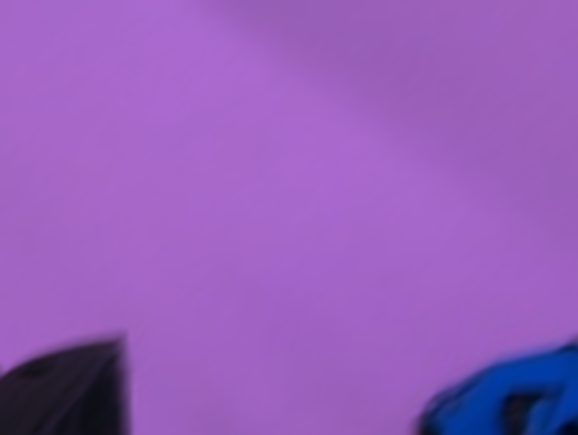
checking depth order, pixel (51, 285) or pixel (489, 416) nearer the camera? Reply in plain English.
pixel (489, 416)
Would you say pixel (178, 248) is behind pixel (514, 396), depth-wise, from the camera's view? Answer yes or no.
Yes
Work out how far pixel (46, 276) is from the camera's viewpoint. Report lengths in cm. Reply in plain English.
21.4 centimetres.
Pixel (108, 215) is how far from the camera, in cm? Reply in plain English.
The depth is 22.5 centimetres.
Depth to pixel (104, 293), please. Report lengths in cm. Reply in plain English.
Roughly 20.9 centimetres from the viewpoint.
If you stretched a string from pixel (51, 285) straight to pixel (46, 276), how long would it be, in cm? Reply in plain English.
They're about 0.3 centimetres apart.
